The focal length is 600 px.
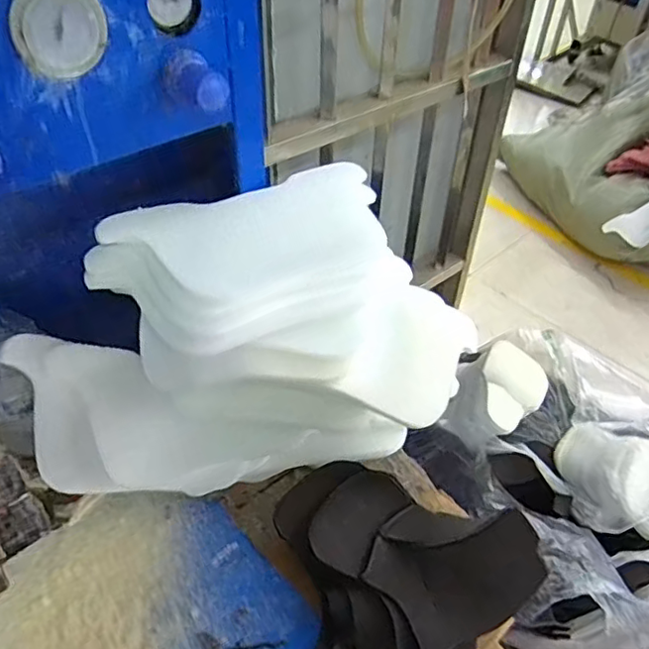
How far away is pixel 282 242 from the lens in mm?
531

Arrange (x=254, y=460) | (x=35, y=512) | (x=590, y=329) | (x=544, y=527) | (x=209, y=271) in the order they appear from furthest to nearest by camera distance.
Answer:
(x=590, y=329), (x=544, y=527), (x=254, y=460), (x=209, y=271), (x=35, y=512)

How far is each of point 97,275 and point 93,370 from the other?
0.09 m

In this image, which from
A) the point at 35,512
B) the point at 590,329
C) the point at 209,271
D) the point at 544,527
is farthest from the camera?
the point at 590,329

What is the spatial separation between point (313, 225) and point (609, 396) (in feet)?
2.07

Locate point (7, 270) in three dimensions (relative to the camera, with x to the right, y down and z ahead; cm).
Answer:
(-29.0, -5.0, 56.8)

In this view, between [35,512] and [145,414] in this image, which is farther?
[145,414]

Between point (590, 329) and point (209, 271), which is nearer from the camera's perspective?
point (209, 271)

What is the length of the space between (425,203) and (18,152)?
2.394 ft

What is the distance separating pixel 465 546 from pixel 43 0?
504mm

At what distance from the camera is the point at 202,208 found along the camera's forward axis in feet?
1.78

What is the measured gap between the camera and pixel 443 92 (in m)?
0.86

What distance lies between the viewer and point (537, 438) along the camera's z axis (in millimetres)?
866

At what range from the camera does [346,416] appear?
1.790ft

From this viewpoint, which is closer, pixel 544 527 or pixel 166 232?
pixel 166 232

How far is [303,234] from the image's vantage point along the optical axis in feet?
1.77

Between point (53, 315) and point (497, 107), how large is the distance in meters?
0.74

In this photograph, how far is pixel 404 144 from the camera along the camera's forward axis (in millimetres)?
931

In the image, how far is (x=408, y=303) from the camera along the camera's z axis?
0.55m

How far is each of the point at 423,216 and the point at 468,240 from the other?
0.571 feet

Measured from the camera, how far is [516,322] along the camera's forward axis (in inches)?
67.42

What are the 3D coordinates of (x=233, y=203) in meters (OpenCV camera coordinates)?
(-0.082, -0.109, 0.549)

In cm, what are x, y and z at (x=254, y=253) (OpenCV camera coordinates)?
(-6.0, -6.1, 51.8)
